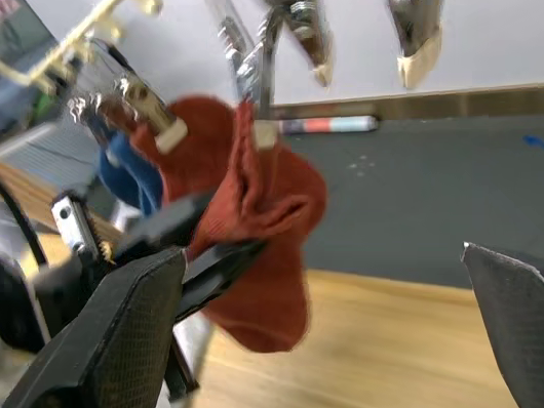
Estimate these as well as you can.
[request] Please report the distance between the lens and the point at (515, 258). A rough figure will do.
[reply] roughly 81 millimetres
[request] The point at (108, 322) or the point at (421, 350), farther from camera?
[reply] the point at (421, 350)
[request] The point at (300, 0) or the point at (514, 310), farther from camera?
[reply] the point at (300, 0)
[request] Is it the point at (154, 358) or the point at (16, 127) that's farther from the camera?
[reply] the point at (16, 127)
